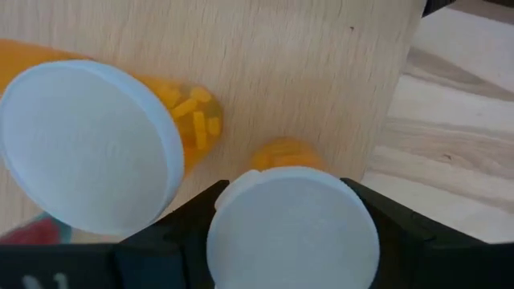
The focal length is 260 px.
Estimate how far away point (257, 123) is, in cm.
12.8
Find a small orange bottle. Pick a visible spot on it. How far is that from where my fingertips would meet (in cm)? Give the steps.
Where the fingertips would meet: pixel (284, 190), depth ≈ 10.9 cm
Small orange bottle: pixel (293, 233), depth ≈ 6.0 cm
Ahead = object depth − fingertip depth = 6.0 − 10.9 = -4.9 cm
Right of the fingertips ≈ -0.3 cm
Down from the fingertips ≈ 0.2 cm
Straight-line distance = √(ahead² + right² + down²) = √((-4.9)² + (-0.3)² + 0.2²) = 4.9 cm
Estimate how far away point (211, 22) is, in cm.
11.9
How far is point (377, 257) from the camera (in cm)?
6.6
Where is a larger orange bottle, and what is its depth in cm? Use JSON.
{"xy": [88, 144], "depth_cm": 5.5}
